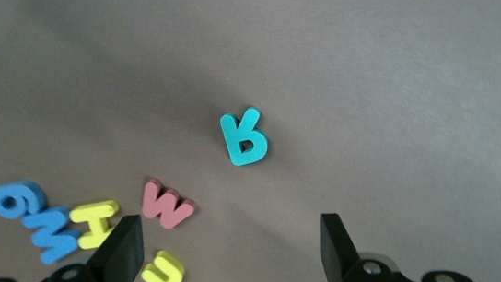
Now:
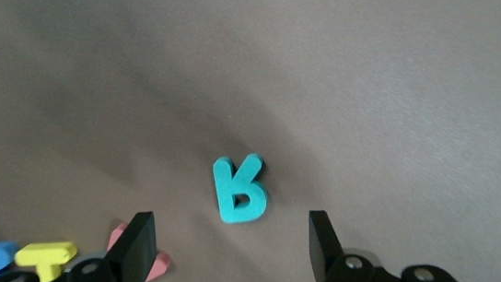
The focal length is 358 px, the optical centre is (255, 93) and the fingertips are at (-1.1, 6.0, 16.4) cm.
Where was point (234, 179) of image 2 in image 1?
[239, 129]
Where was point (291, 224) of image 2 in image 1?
[290, 163]
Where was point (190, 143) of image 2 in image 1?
[199, 104]
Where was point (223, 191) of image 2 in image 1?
[230, 140]
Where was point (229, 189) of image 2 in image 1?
[235, 138]
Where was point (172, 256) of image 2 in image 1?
[196, 201]
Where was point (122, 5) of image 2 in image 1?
out of view
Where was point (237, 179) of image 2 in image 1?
[241, 129]
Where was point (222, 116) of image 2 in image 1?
[222, 78]
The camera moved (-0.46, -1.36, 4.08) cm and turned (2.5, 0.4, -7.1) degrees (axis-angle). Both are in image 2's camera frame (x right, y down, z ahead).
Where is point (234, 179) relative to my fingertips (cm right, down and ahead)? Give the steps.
Match in image 1: (239, 129)
Lens distortion: small
With the camera's turn undone = (239, 129) rotated by (-2.5, -0.4, 7.1) degrees = (231, 142)
Disparity in y = 142 - 179 = -37 px
Pixels from centre = 142 - 93 = 49 px
Depth = (focal length · move down - pixels from centre · move ahead) / disparity = (358 · (-1.36) - 49 · 4.08) / (-37) = (-486.88 - 199.92) / (-37) = -686.8 / (-37) = 18.6 cm
Right of the camera = (x - centre x) · depth / focal length = (234 - 255) · 18.6 / 358 = -1.1 cm
Down from the camera = (y - centre y) · depth / focal length = (179 - 93) · 18.6 / 358 = 4.5 cm
Offset = (right, down, depth) - fingertips = (-1.1, 4.5, 18.6) - (-1.1, 6.0, 16.4) = (0.0, -1.5, 2.2) cm
Between the fingers? no
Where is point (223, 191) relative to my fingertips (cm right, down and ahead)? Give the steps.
Match in image 1: (230, 140)
Lens distortion: small
With the camera's turn undone = (230, 140) rotated by (-2.5, -0.4, 7.1) degrees = (221, 152)
Disparity in y = 152 - 191 = -39 px
Pixels from centre = 152 - 93 = 59 px
Depth = (focal length · move down - pixels from centre · move ahead) / disparity = (358 · (-1.36) - 59 · 4.08) / (-39) = (-486.88 - 240.72) / (-39) = -727.6 / (-39) = 18.7 cm
Right of the camera = (x - centre x) · depth / focal length = (223 - 255) · 18.7 / 358 = -1.7 cm
Down from the camera = (y - centre y) · depth / focal length = (191 - 93) · 18.7 / 358 = 5.1 cm
Offset = (right, down, depth) - fingertips = (-1.7, 5.1, 18.7) - (-1.1, 6.0, 16.4) = (-0.6, -0.9, 2.3) cm
Between the fingers? no
